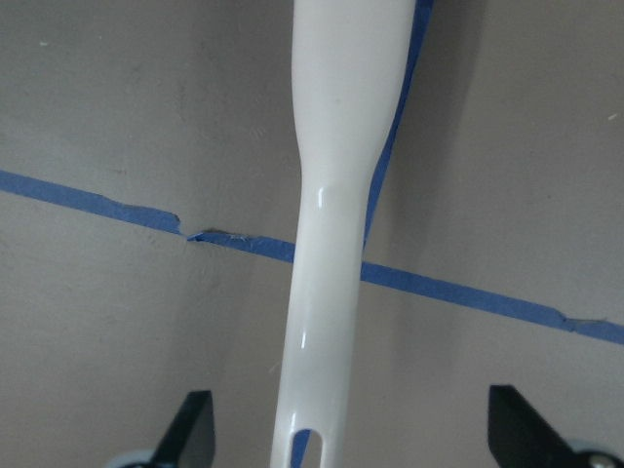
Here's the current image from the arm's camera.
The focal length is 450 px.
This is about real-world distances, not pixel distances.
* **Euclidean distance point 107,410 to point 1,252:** 0.100m
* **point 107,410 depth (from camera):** 0.247m
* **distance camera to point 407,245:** 0.210m
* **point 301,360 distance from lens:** 0.150m
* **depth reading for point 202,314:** 0.227m
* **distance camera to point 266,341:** 0.229m
